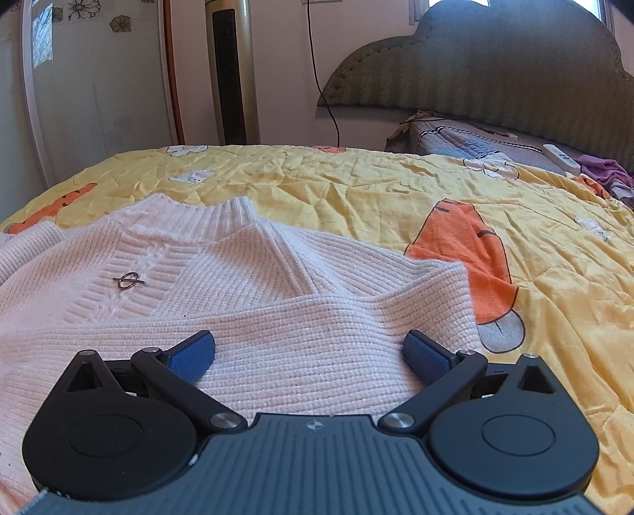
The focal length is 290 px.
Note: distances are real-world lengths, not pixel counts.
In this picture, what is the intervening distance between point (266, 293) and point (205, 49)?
1406 mm

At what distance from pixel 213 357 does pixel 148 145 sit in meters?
1.34

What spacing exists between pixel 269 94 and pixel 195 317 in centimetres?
121.6

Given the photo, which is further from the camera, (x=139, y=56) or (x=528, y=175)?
(x=139, y=56)

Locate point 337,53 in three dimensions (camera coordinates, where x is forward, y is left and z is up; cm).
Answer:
(95.4, -9.7, 85.0)

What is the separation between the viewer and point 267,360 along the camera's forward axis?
139mm

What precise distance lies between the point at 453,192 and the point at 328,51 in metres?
1.00

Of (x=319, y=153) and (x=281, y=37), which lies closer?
(x=319, y=153)

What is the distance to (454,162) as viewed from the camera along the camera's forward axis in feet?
1.43

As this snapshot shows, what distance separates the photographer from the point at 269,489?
38 millimetres

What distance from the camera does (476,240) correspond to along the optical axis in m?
0.23

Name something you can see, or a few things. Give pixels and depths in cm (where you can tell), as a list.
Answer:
- folded quilt [456, 139]: 65.2 cm
- padded headboard [495, 63]: 79.8 cm
- pale pink knit sweater [277, 269]: 19.0 cm
- yellow bedspread [357, 190]: 29.8 cm
- small metal ring [129, 280]
- white remote [561, 159]

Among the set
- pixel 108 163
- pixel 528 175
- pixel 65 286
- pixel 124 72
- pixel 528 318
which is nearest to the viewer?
pixel 528 318

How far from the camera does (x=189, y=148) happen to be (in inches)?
21.30

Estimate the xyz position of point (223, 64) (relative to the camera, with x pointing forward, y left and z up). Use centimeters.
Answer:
(66.4, 25.1, 57.0)

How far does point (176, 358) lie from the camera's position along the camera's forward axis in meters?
0.10

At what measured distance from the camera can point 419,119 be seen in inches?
36.15

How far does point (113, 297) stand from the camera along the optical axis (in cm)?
18.0
